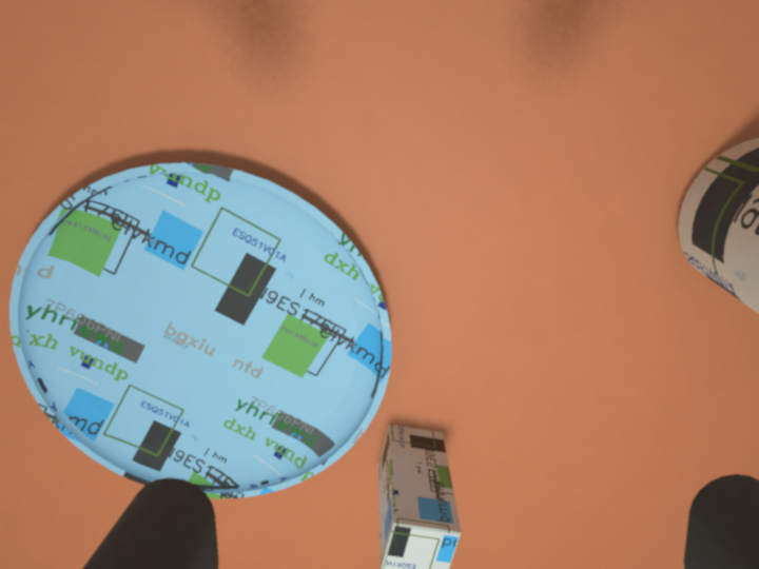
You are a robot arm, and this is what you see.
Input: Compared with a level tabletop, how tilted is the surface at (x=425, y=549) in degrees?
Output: ~0°
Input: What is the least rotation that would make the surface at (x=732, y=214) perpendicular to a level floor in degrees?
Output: ~0°
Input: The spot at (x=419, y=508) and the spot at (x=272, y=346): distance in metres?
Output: ~0.11 m
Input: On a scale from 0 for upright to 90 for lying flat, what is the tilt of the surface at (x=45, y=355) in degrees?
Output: ~63°
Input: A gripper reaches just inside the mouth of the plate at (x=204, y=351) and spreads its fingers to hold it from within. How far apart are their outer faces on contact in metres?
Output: ~0.18 m
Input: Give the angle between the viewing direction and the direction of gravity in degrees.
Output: ~22°
